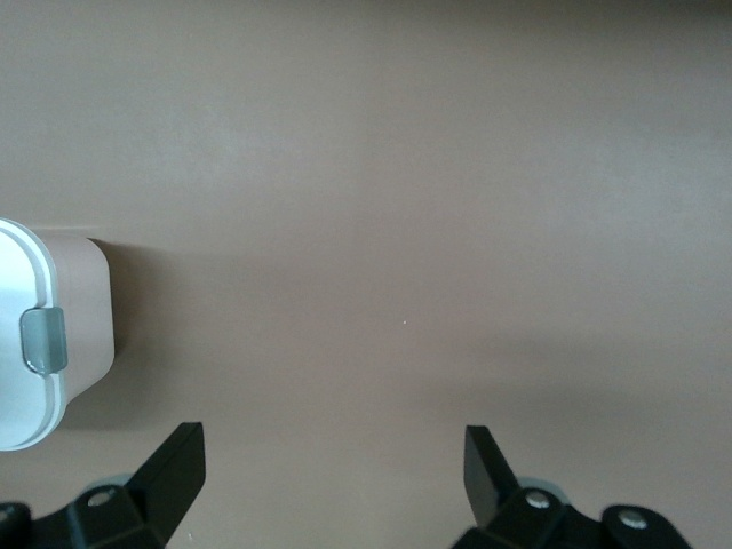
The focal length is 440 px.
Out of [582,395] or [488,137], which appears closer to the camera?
[488,137]

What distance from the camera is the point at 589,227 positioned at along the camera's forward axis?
0.560 metres

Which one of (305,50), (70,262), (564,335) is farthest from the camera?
(564,335)

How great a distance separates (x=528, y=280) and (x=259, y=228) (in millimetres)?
354

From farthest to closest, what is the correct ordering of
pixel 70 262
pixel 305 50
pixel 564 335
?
pixel 564 335 → pixel 305 50 → pixel 70 262

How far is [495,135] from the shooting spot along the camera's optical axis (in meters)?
0.549

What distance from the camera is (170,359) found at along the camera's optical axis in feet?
1.939

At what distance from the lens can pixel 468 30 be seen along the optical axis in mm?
534

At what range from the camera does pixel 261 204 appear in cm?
56.4

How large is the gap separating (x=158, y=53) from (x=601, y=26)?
543mm

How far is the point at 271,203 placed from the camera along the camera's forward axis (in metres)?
0.563

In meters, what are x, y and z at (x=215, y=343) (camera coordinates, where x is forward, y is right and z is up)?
(0.587, -0.204, -0.090)

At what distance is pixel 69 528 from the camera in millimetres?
100

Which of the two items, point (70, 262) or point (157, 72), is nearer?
point (70, 262)

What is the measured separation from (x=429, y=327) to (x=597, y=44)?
40.5 cm

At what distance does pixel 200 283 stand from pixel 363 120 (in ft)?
0.968

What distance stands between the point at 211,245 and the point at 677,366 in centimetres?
63.3

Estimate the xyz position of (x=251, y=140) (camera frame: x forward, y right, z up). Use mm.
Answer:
(554, -148, 171)

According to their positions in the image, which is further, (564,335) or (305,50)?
(564,335)

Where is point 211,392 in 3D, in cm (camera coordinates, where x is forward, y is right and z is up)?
(59.6, -21.3, -15.8)

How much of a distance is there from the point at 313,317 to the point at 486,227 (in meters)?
0.251

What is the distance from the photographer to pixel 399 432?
0.598 m

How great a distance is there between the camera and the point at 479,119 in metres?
0.547
